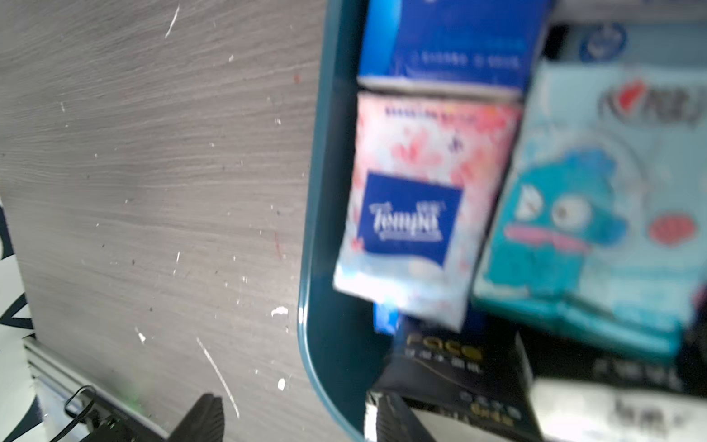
The distance separating the point at column 175, row 393 and the blue packet seen at column 450, row 22 is roughly 39.2cm.
Along the camera's viewing axis, the point at column 175, row 393 is 31.0cm out.
In the real scene, the point at column 225, row 91 and the point at column 403, row 195 are separated by 16.2cm, point to point.
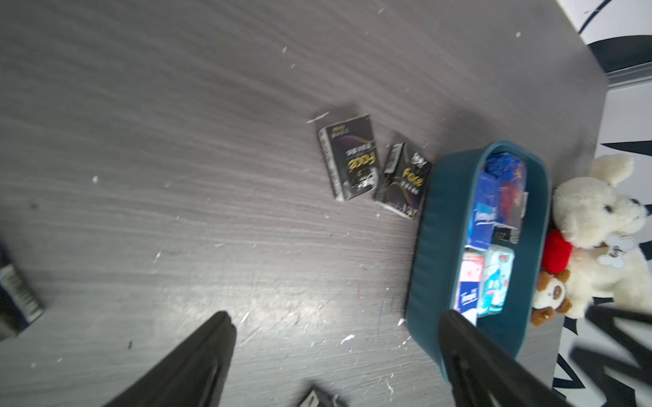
The distance separating the box seen at column 441, row 246 and the point at column 101, row 99 is roughly 29.0cm.
Along the camera's viewing axis, the white plush dog seen at column 592, row 229 is 37.0cm out.
In the real scene, the white plush dog seen at column 592, row 229 and the point at column 550, row 134 are separated by 16.5cm, point to point.
